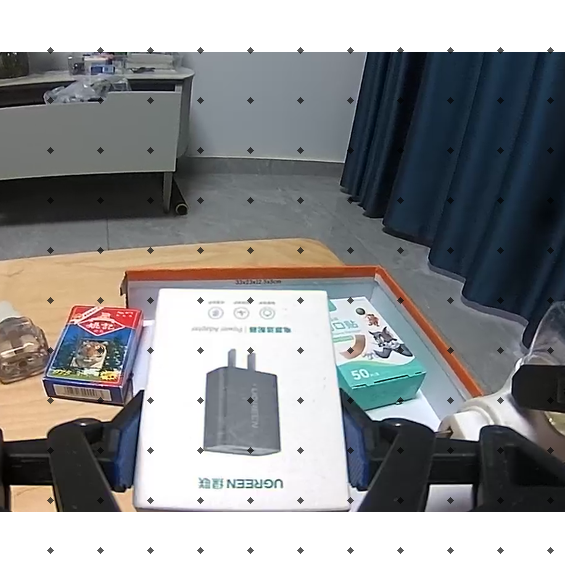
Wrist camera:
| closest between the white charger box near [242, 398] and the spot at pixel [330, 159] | the white charger box near [242, 398] |
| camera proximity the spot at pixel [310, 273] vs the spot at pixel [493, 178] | the spot at pixel [310, 273] |
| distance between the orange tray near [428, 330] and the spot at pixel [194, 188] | 136.1 cm |
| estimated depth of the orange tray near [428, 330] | 34.4 cm |
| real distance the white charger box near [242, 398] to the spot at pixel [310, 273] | 28.5 cm |
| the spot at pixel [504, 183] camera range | 107.3 cm |
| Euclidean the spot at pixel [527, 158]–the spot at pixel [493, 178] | 16.1 cm |
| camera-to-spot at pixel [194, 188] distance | 158.5 cm |
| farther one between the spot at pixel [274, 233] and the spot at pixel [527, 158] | the spot at pixel [274, 233] |
